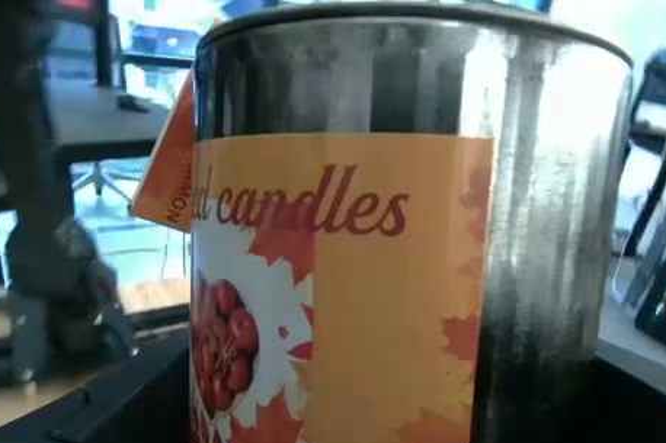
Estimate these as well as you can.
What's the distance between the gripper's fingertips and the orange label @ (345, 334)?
53 millimetres

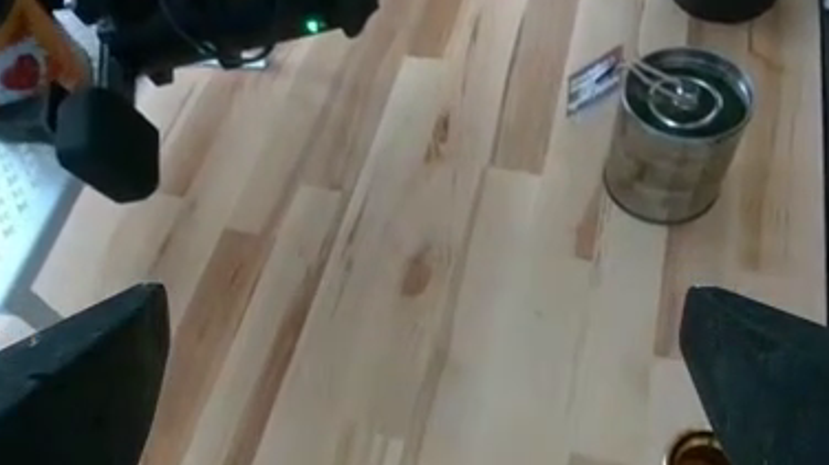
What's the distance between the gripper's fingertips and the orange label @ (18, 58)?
329 millimetres

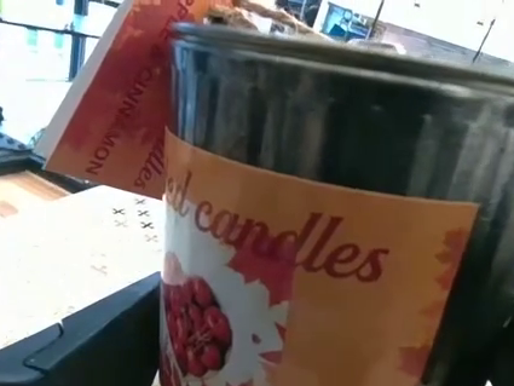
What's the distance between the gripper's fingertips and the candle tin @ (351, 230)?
61 millimetres

